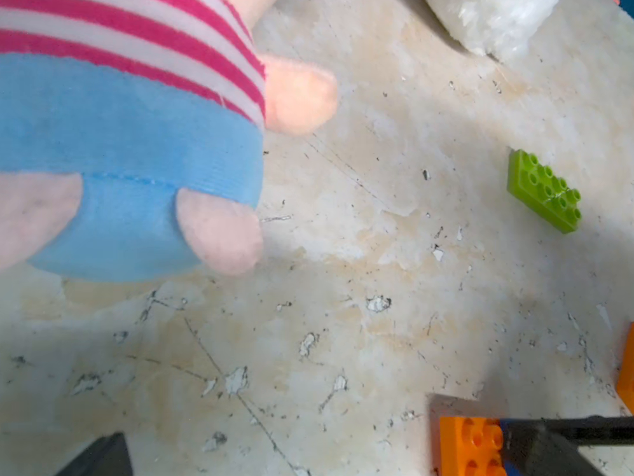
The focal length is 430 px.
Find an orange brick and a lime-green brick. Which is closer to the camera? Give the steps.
Orange brick: pixel (474, 474), depth ≈ 18.6 cm
Lime-green brick: pixel (533, 185), depth ≈ 29.0 cm
Depths: 18.6 < 29.0
Closer: orange brick
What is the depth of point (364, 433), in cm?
18.5
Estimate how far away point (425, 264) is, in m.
0.234
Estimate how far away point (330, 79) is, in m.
0.154
